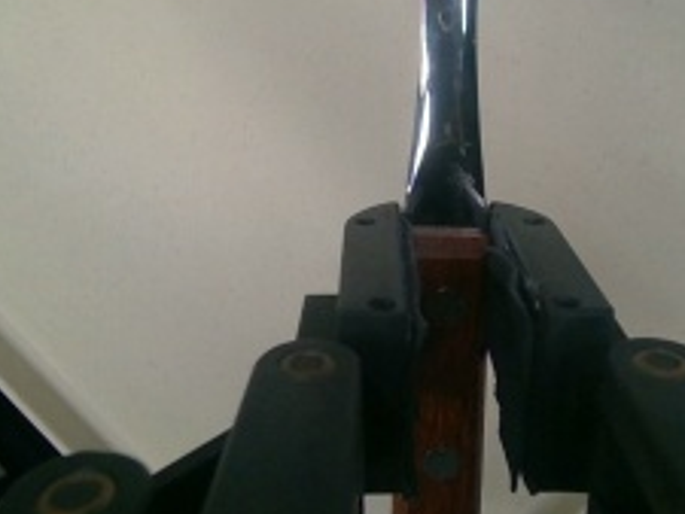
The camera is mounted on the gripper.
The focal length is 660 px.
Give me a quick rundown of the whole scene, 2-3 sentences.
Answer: A dark two-jaw gripper is holding a utensil or tool by its reddish-brown handle, with a shiny metal shaft extending out of the top of the frame. Behind it is a plain, pale beige surface with a raised-looking edge or strip at the lower left.
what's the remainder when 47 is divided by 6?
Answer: 5
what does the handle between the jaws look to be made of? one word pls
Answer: Wood
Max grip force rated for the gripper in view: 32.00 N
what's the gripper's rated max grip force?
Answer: 32.00 N
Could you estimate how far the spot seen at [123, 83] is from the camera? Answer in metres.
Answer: ~0.212 metres
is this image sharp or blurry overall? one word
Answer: Blurry
